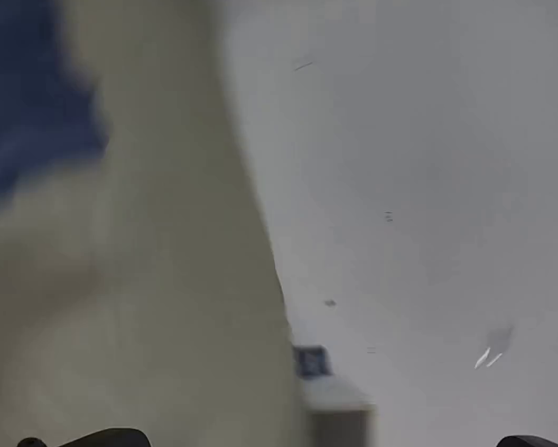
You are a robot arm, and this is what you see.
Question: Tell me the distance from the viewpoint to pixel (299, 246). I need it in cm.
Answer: approximately 118.0 centimeters

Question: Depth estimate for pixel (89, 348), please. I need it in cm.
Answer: approximately 27.8 centimeters

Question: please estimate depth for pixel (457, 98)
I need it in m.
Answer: approximately 0.921 meters

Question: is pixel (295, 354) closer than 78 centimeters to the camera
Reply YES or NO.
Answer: NO

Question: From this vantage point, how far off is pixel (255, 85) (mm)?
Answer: approximately 1073 millimeters

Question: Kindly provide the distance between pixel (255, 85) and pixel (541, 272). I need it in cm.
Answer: approximately 139.8 centimeters

